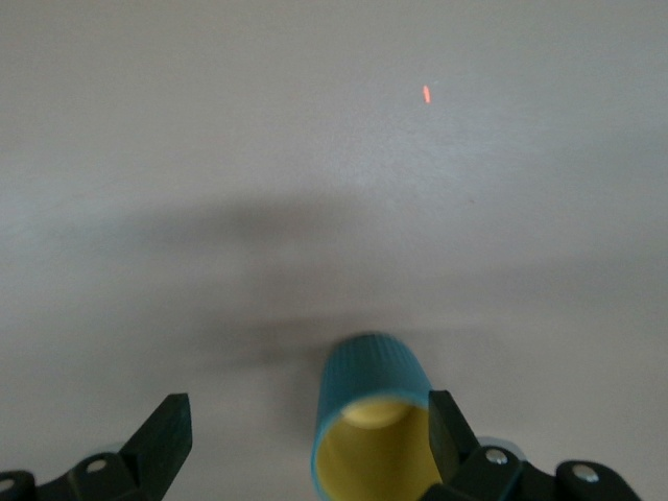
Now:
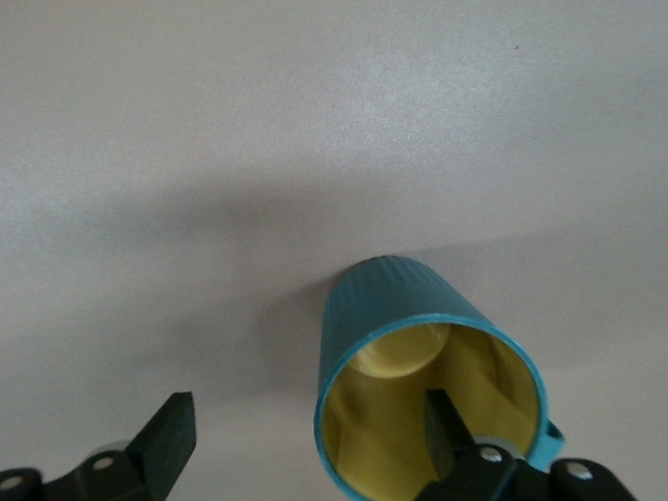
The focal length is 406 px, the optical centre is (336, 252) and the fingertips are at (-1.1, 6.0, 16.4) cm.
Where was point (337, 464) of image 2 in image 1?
[329, 491]
